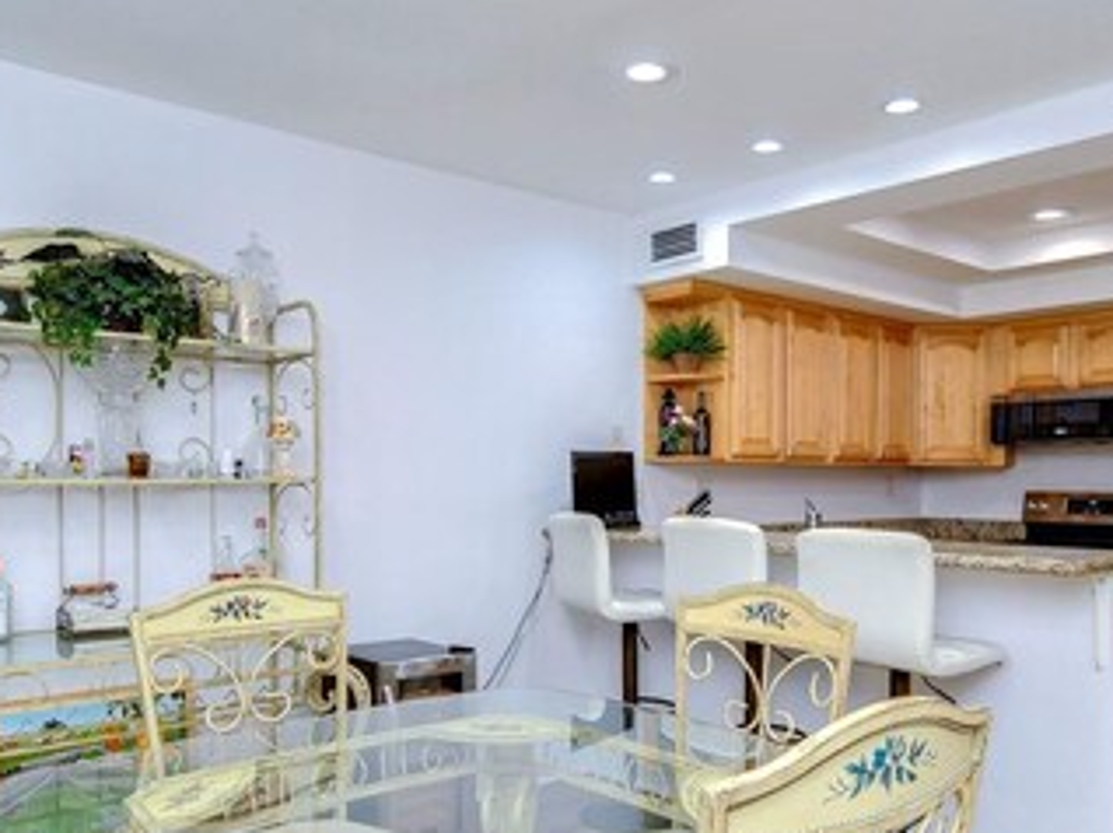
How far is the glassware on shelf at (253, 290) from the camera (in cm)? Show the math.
Opposite edges: (253, 233), (261, 347)
Physical span ≈ 36.7 cm
Span in pixels = sqrt((261 - 253)^2 + (347 - 233)^2) = 114 px
Focal length ≈ 1020 px
Distance = focal length * physical span / span in pixels = 1020 * 36.7 / 114 = 328.4 cm
